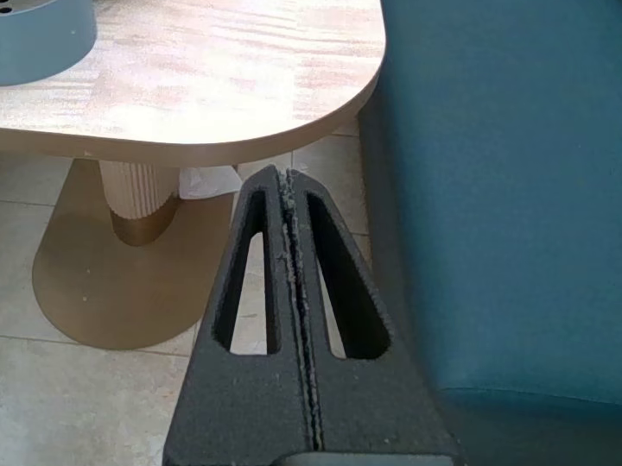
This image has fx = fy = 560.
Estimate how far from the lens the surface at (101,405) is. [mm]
970 millimetres.

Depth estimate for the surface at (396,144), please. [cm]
87.9 centimetres.

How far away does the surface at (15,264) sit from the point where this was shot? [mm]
1103 millimetres.

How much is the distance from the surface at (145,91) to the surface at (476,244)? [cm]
50.2 centimetres.

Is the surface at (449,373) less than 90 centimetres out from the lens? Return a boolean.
True

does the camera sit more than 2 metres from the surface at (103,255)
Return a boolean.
False

